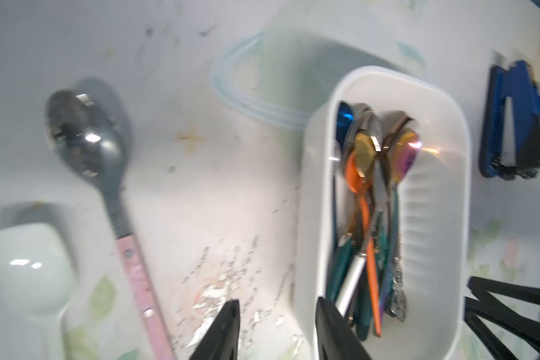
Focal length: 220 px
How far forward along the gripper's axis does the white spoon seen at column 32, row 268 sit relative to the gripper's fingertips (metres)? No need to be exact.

0.04

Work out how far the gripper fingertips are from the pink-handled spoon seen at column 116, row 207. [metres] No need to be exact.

0.15

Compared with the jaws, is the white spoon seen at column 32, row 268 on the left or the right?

left

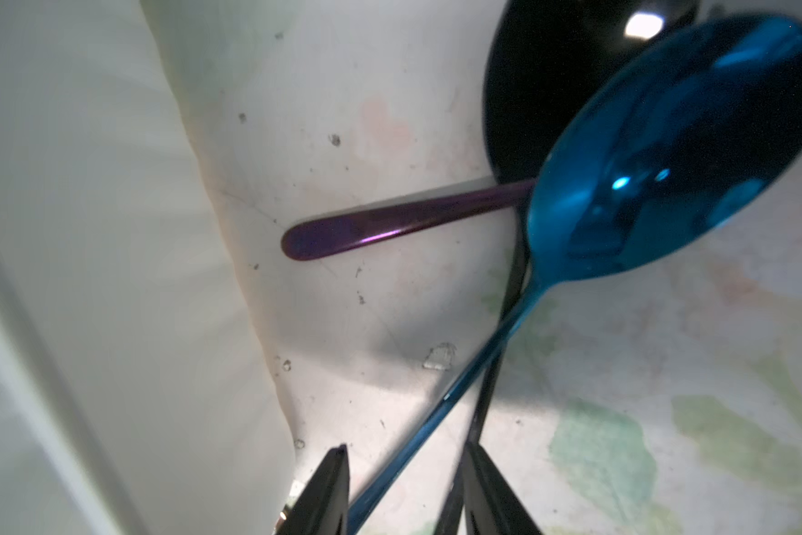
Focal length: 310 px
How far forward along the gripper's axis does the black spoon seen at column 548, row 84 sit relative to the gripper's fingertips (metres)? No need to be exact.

0.03

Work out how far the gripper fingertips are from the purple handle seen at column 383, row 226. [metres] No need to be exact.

0.07

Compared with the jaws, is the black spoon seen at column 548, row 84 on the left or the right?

right

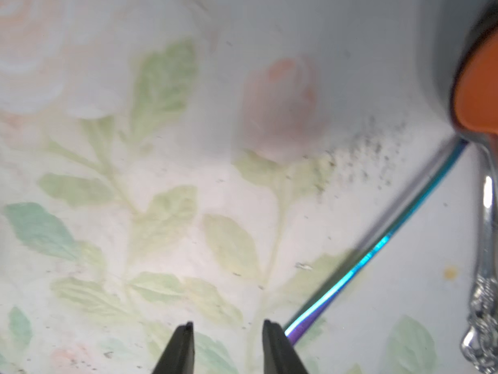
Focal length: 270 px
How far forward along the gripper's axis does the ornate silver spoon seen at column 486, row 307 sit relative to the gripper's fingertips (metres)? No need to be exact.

0.05

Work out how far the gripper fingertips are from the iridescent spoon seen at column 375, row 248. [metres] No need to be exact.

0.11

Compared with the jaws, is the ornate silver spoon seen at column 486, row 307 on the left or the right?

right

